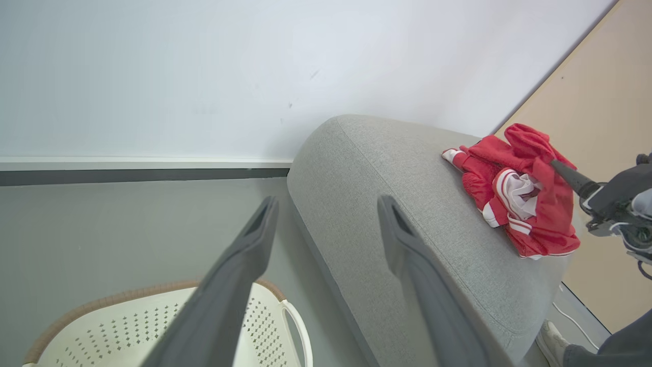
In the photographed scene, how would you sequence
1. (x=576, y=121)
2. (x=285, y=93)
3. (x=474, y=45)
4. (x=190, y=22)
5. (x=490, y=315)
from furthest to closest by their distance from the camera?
(x=576, y=121), (x=474, y=45), (x=285, y=93), (x=190, y=22), (x=490, y=315)

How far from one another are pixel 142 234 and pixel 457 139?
2.672 ft

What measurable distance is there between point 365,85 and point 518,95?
38.91 inches

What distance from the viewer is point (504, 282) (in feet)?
1.174

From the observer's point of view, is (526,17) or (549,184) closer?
(549,184)

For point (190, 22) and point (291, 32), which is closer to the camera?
point (190, 22)

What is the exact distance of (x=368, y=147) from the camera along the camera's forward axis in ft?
1.596

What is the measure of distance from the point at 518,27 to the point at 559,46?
0.425 meters

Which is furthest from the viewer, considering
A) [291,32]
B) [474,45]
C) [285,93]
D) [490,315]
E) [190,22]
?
[474,45]

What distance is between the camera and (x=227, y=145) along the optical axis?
62.4cm

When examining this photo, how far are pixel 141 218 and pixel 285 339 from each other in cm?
40.5

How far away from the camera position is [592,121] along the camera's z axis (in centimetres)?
89.1

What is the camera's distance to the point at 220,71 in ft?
1.603

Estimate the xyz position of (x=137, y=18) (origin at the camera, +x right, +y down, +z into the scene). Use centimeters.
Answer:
(-30.4, -28.1, 37.0)

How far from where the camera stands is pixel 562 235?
36.4 cm

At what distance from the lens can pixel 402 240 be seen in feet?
0.288

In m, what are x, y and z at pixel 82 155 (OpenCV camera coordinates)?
(-0.498, -0.079, 0.472)

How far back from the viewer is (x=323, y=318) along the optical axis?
0.564 m

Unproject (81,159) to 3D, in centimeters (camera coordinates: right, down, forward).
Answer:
(-49.8, -7.1, 47.0)

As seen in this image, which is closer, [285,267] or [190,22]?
[190,22]

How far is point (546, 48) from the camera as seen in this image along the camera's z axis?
0.984 metres

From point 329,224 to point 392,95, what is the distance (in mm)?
504

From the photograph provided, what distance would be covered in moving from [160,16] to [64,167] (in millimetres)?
355
